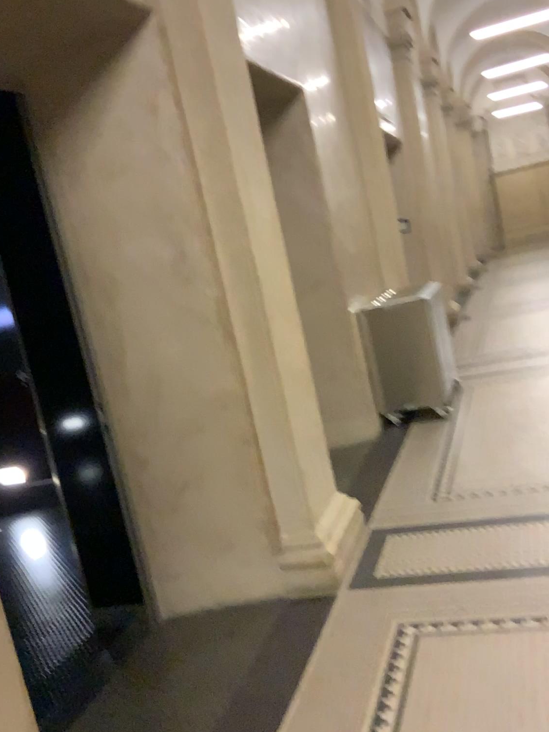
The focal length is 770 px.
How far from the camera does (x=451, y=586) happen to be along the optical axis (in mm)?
3448

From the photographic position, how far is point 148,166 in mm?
3457

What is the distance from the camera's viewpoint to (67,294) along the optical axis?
3534mm

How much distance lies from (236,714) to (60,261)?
2.05 m

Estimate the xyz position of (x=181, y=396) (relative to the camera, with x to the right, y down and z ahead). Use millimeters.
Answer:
(-434, 142, 3608)

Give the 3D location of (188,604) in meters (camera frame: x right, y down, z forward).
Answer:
(-0.42, 1.15, 3.77)

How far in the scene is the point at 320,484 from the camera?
3.89 meters

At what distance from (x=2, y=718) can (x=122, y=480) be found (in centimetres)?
188

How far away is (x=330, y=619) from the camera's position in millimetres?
3387

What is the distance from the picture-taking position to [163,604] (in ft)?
12.4

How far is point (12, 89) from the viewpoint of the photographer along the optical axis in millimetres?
3209

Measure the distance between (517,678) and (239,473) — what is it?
4.96 ft

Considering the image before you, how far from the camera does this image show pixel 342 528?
3.91m

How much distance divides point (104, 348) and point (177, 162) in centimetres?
91

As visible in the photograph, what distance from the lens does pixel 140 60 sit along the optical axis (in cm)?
338

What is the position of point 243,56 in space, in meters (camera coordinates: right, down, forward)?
(-0.19, -1.84, 4.57)

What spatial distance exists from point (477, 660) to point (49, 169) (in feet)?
8.81

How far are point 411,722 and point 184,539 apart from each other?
1486 mm
